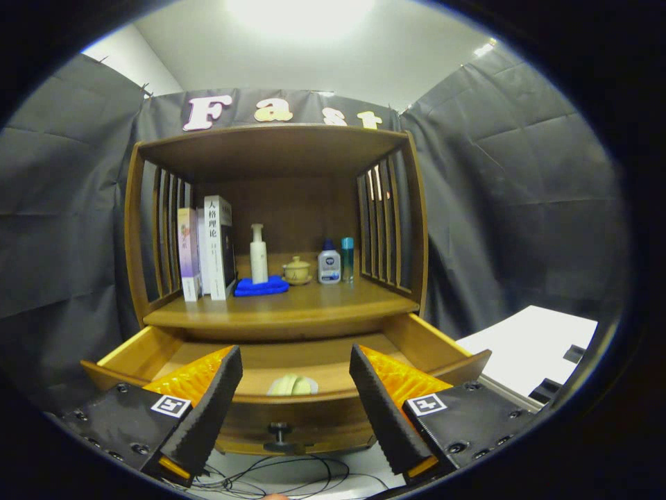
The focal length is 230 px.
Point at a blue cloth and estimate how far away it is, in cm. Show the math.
Location: (277, 285)
Edge pixels: (236, 288), (287, 283)
Apparent size = sqrt((287 - 236)^2 + (288 - 283)^2) = 51 px
Actual size ≈ 12.7 cm
Distance = focal length * actual size / apparent size = 230 * 12.7 / 51 = 57.3 cm
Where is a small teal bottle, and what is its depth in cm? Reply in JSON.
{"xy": [347, 240], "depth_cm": 62.6}
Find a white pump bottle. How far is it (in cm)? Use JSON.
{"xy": [258, 245], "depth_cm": 59.6}
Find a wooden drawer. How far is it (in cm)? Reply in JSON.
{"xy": [323, 360], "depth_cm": 39.7}
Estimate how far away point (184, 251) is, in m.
0.468
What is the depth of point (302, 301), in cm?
48.2
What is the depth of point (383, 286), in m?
0.550
